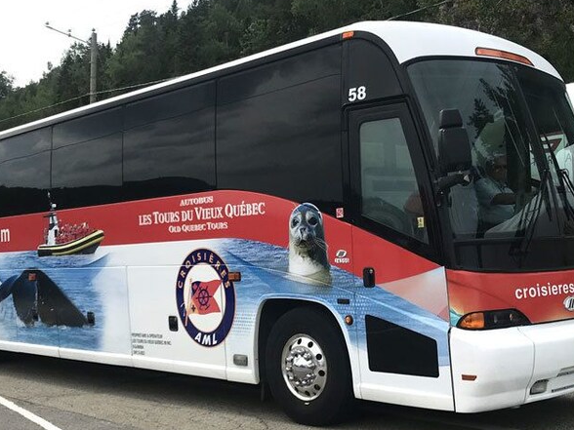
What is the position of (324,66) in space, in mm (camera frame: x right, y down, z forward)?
(323, -1287, 6369)

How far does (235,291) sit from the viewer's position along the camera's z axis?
23.0 feet

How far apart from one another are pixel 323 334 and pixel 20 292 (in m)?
5.67

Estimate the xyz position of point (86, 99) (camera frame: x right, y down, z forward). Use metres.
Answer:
(-20.39, -11.70, 73.23)

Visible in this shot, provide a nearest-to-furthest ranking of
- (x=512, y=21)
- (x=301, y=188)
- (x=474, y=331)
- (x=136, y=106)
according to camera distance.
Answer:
1. (x=474, y=331)
2. (x=301, y=188)
3. (x=136, y=106)
4. (x=512, y=21)

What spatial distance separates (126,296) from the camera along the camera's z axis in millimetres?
8296

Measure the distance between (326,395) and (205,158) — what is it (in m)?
2.71

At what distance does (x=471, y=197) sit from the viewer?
18.0 ft

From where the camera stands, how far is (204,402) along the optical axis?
25.7 ft

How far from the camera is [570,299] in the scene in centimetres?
585

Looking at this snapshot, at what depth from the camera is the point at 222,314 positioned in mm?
7145

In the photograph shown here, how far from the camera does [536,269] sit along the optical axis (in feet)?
18.5

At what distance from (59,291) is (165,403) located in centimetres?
250

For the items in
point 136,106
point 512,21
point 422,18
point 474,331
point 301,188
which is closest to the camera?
point 474,331

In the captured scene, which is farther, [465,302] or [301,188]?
[301,188]

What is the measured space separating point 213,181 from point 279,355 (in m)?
1.89

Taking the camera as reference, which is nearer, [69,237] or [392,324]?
[392,324]

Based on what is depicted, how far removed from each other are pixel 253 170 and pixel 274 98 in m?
0.69

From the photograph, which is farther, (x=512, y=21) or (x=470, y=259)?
(x=512, y=21)

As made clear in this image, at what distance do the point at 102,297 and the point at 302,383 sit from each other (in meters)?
3.33

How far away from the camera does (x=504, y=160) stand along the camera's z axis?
18.8 feet

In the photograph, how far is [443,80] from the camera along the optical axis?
586cm

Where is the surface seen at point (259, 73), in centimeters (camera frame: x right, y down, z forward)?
(-27, -135, 699)
